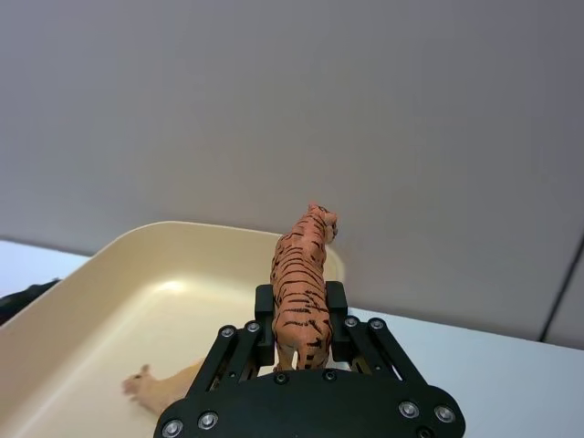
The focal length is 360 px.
**What's the camera depth reading for the toy tiger near (301, 270)?**
16.5 centimetres.

**What's the camera depth reading for the grey wall near (274, 90)?**
29.5 centimetres.

**What's the camera depth reading for the central storage box near (138, 238)?**
39.3 centimetres.

**What's the camera depth reading for point (126, 347)?**
35.8 centimetres.

**What's the camera depth reading for point (477, 77)?**
24.6 centimetres.

